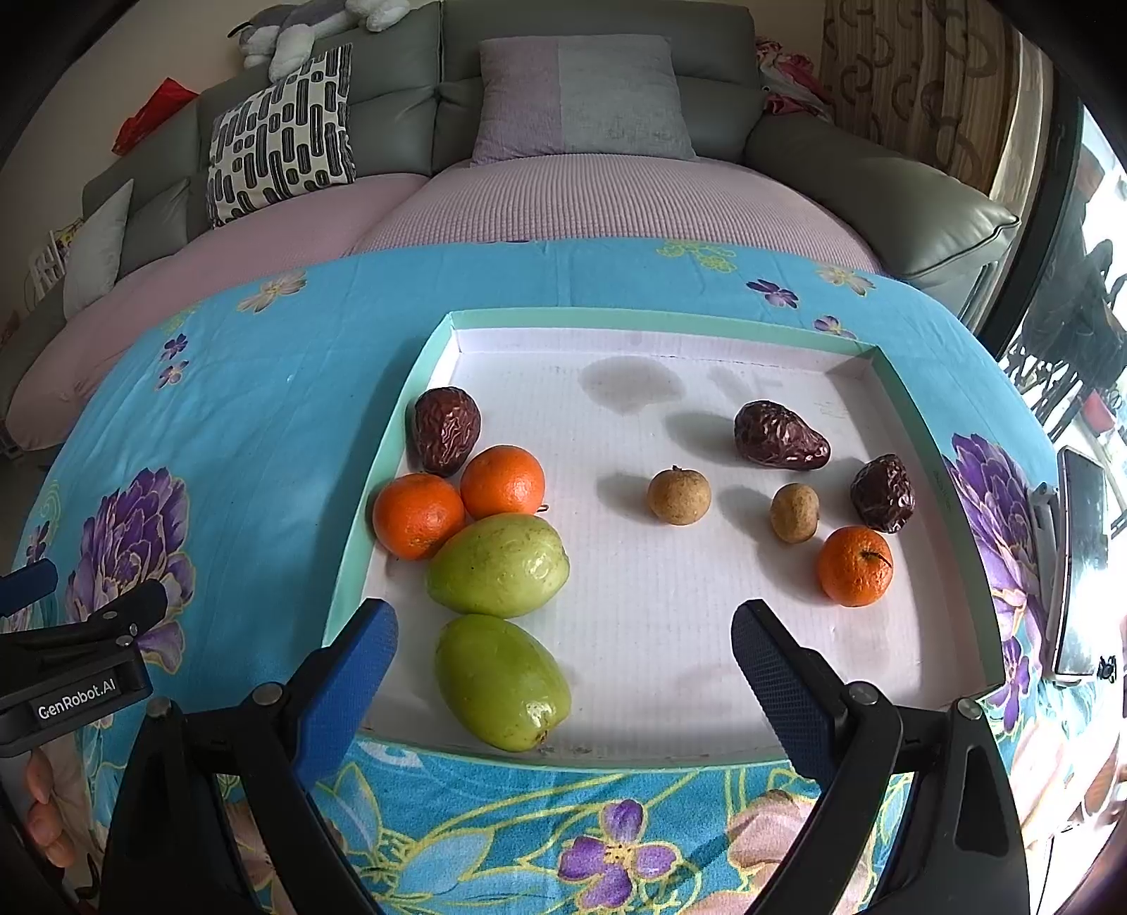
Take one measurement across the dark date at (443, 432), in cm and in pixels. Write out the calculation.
Real size ~ 3.6 cm
Endpoints: (407, 435), (480, 429)
Apparent size = sqrt((480 - 407)**2 + (435 - 429)**2) = 73 px
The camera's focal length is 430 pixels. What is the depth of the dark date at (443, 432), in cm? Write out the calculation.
Distance = focal length * real size / apparent size = 430 * 3.6 / 73 = 21.2 cm
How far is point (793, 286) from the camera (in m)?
0.335
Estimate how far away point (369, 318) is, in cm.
30.7
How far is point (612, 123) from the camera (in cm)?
56.7
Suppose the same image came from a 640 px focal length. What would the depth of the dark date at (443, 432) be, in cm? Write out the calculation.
Distance = focal length * real size / apparent size = 640 * 3.6 / 73 = 31.6 cm
